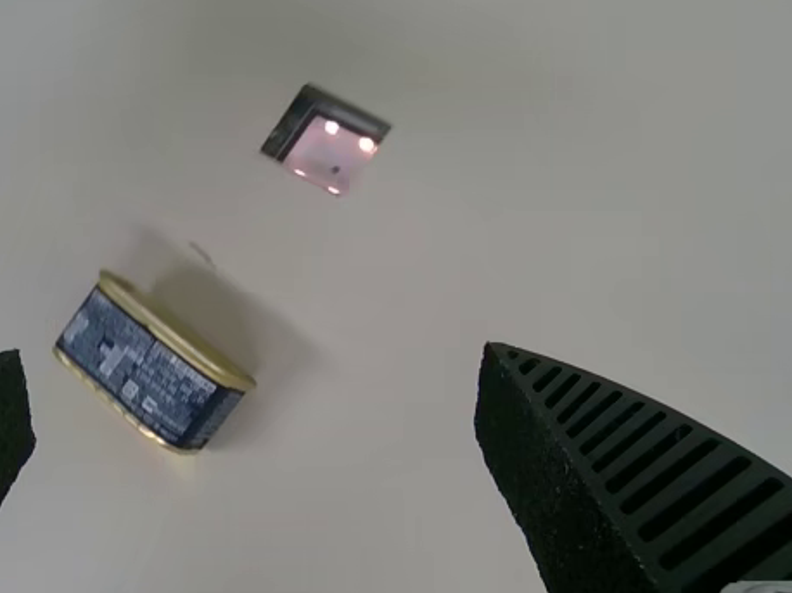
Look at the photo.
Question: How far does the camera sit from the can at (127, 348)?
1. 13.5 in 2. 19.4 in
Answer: 1. 13.5 in

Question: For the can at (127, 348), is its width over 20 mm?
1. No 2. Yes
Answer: 2. Yes

